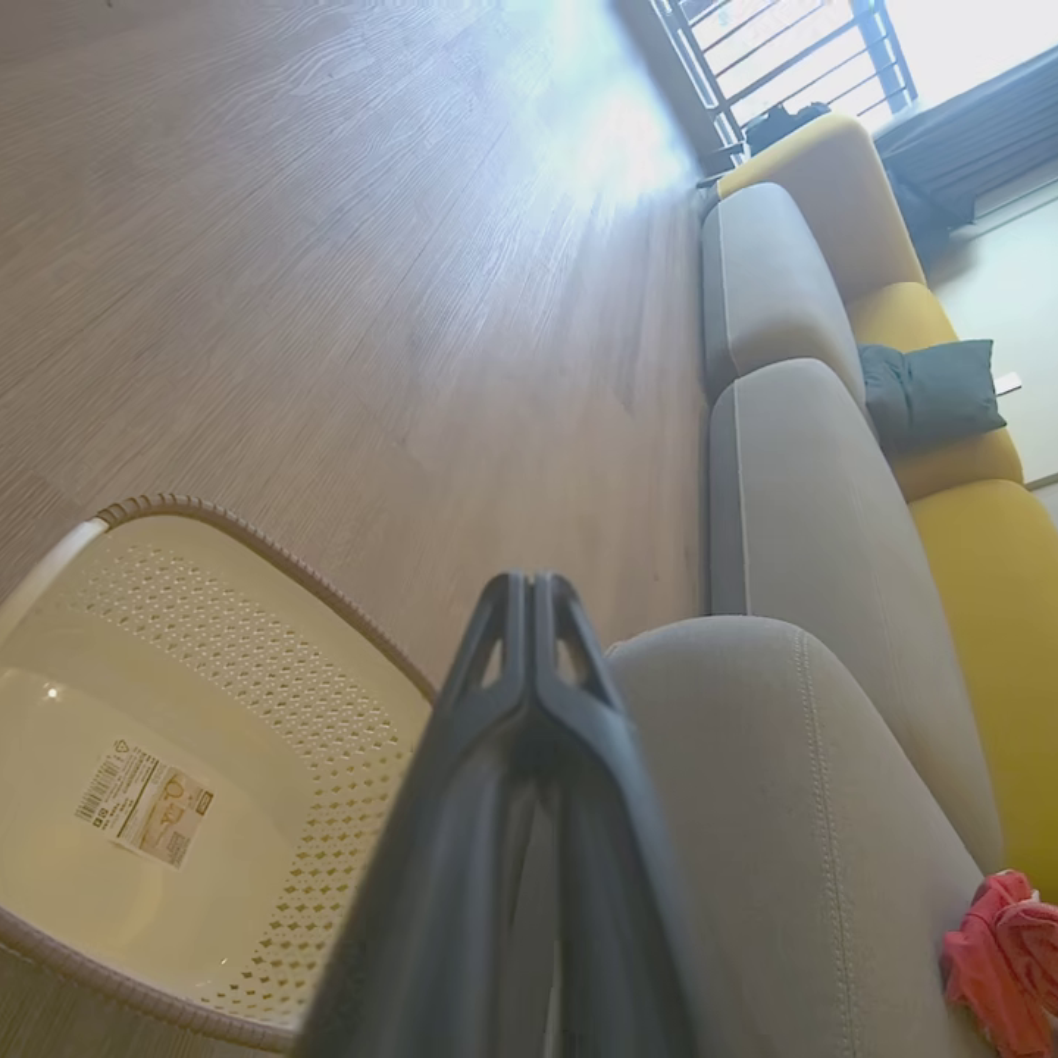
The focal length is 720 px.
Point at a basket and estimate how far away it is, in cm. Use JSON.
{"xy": [146, 776], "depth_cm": 47.4}
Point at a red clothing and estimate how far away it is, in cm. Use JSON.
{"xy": [1033, 960], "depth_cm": 53.2}
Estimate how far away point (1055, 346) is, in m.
2.32
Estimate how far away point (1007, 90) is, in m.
2.81
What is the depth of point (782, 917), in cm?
51.1
